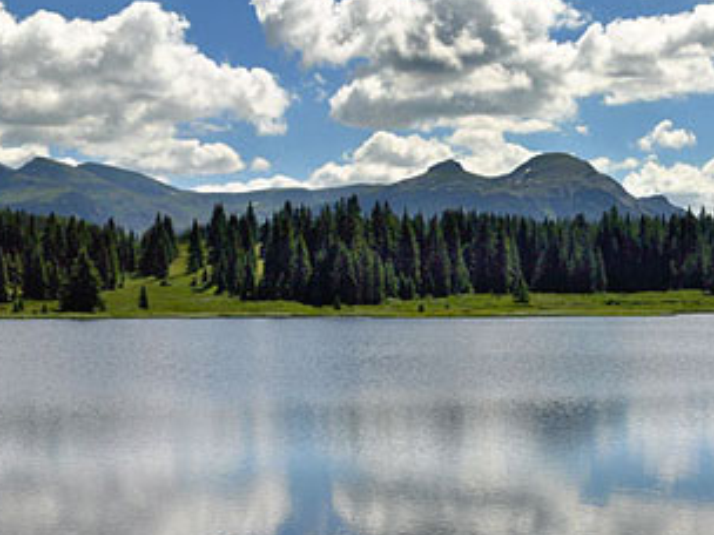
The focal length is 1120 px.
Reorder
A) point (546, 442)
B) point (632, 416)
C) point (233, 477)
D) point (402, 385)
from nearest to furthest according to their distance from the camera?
point (233, 477), point (546, 442), point (632, 416), point (402, 385)

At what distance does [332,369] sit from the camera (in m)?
77.4

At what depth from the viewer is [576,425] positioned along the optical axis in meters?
47.8

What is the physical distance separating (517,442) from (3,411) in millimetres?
23258

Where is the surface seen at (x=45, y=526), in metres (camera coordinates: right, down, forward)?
(-7.60, 6.37, 26.72)

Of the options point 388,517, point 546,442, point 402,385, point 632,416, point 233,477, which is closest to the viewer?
point 388,517

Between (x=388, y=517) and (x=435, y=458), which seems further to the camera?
(x=435, y=458)

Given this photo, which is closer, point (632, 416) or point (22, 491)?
point (22, 491)

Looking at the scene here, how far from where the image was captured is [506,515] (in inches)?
1165

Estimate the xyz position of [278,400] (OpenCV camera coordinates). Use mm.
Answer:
(-4003, 6679, 56468)

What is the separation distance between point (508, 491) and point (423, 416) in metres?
17.3

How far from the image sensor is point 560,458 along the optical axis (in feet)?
128

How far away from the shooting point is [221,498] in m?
30.7

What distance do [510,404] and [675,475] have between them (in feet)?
61.2

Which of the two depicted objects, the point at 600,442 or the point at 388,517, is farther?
the point at 600,442

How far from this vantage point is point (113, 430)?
43953 mm

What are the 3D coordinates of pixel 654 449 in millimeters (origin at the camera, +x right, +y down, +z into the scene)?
(10399, 6480, 41749)

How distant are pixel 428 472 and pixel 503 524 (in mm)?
7414

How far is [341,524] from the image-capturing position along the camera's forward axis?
91.9 feet

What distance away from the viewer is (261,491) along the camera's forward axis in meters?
32.0

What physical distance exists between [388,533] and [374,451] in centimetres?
1281

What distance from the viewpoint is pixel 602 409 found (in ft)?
177

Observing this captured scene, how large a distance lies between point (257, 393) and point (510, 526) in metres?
33.0
